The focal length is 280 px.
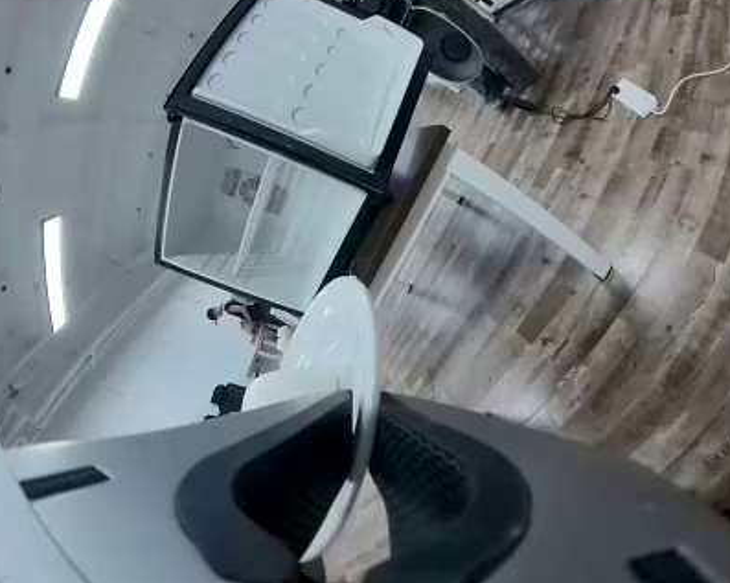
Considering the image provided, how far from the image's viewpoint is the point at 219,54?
1.283 ft

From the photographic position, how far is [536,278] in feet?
3.351

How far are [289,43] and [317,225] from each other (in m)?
0.498

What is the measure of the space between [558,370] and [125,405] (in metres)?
5.341

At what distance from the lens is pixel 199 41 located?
306.7 cm

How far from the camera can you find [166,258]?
64.4 cm

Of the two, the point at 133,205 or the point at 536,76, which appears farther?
the point at 133,205

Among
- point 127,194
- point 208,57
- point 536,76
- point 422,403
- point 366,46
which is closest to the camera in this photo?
point 422,403

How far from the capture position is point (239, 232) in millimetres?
812

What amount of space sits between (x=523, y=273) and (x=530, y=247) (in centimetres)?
11.9

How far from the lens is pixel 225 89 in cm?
40.6

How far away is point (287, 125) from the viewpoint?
1.459 feet

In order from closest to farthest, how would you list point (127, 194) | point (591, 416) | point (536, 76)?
point (591, 416) → point (536, 76) → point (127, 194)

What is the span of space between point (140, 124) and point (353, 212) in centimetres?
539.1

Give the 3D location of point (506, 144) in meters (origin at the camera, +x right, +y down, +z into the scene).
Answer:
(0.840, -0.854, 1.391)

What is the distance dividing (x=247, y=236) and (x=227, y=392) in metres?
3.967

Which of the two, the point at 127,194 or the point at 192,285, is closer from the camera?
the point at 127,194

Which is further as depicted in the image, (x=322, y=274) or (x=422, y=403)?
(x=322, y=274)

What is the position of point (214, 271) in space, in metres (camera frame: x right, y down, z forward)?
(-0.408, -0.049, 0.700)

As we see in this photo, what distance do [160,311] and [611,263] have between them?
6190 mm

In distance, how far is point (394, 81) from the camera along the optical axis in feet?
1.582

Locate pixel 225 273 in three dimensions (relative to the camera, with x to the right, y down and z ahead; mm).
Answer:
(-382, -45, 716)

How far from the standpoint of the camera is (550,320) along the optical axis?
91.1 centimetres
